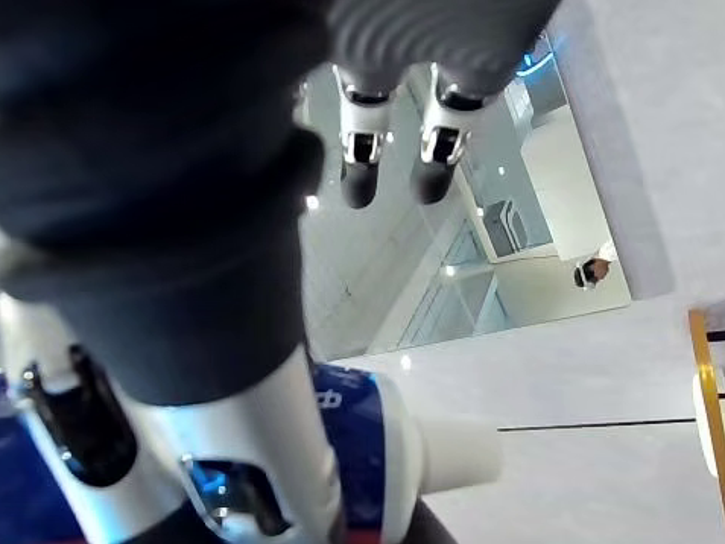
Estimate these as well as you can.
**From the camera's point of view, is pixel (695, 40) or pixel (616, 487) farther away?
[A] pixel (616, 487)
[B] pixel (695, 40)**
A

**How long would a straight line from pixel (616, 487) to pixel (505, 316) be?
[A] 67.1 centimetres
[B] 37.3 centimetres**
B

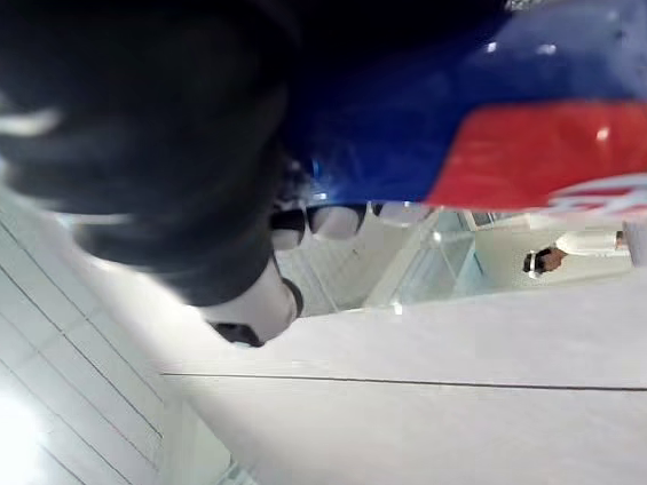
**From the camera's point of view, is pixel (275, 430) or pixel (396, 90) farther away?
[A] pixel (275, 430)
[B] pixel (396, 90)**
A

**How long would a straight line from pixel (275, 430) to pixel (474, 412) be?
[A] 120.9 centimetres
[B] 84.2 centimetres**
B

